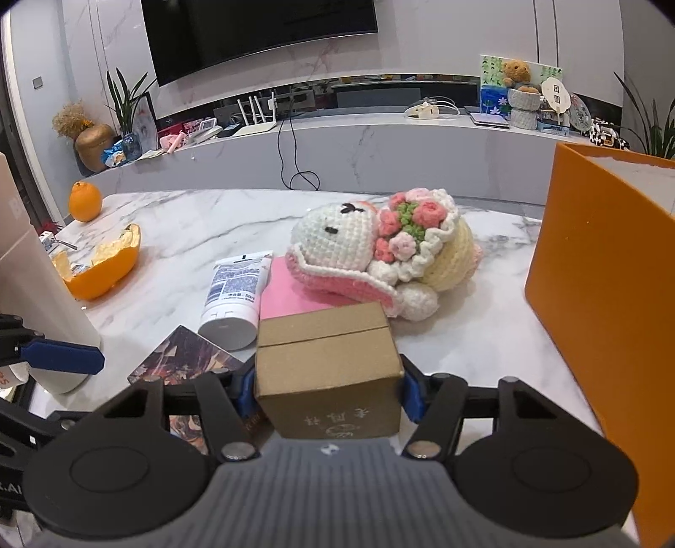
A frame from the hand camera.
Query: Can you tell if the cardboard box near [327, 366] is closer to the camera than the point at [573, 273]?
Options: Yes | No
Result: Yes
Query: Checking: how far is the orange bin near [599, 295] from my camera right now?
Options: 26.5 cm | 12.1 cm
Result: 12.1 cm
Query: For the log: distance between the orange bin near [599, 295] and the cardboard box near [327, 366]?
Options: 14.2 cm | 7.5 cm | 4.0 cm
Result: 14.2 cm
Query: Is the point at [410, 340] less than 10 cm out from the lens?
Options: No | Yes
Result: No
